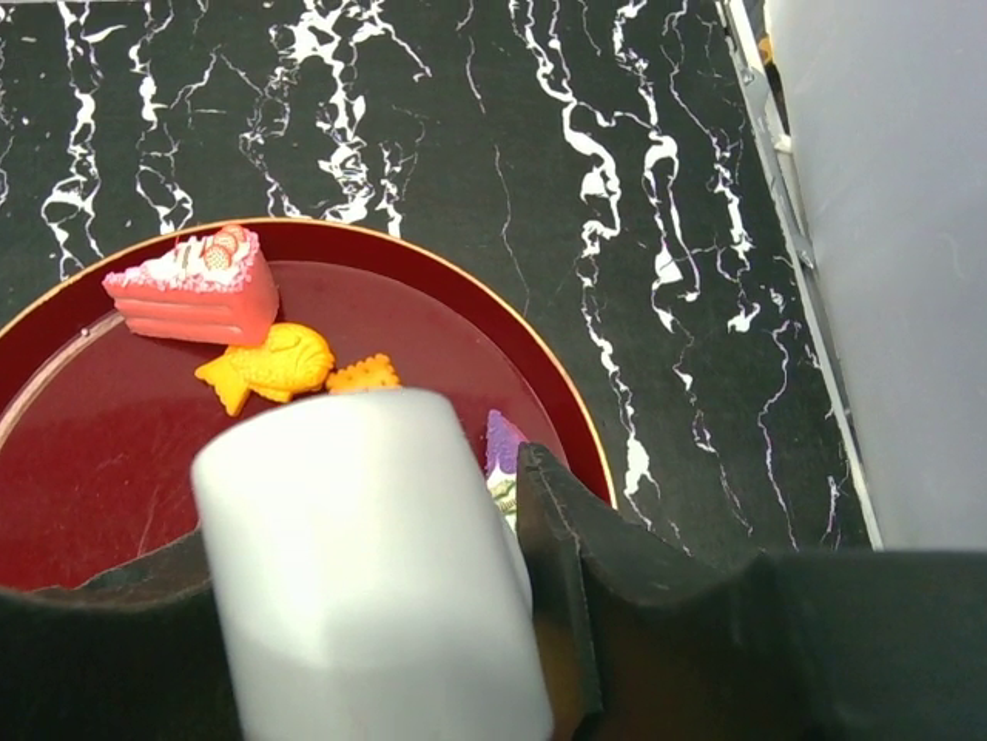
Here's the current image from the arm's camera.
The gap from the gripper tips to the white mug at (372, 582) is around 2.6 inches.
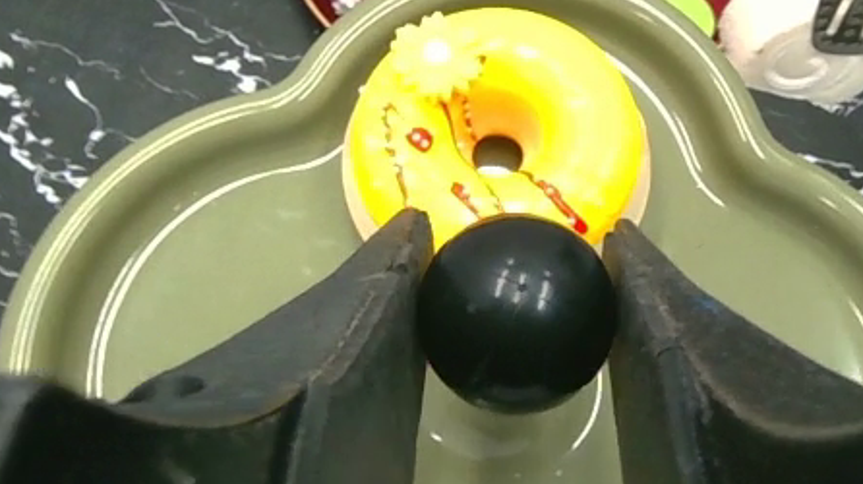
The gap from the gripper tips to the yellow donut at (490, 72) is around 1.8 inches.
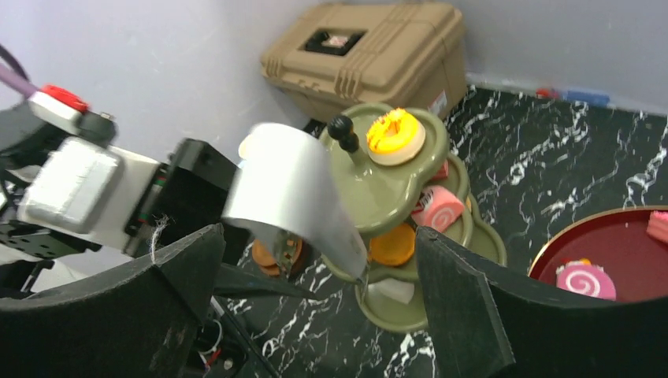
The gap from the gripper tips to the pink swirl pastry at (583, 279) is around 17.0 inches.
